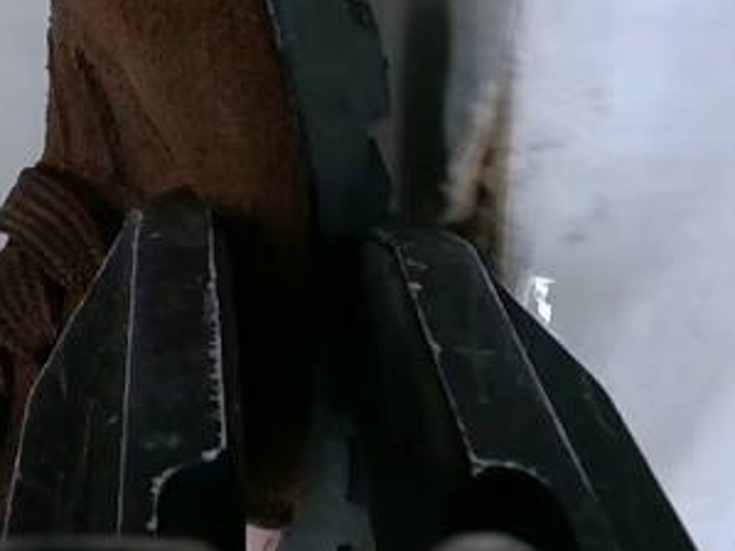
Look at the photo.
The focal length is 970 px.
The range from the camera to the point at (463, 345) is 7 centimeters.
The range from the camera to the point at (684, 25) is 13 centimeters.
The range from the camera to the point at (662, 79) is 13 centimeters.
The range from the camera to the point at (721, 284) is 14 centimeters.
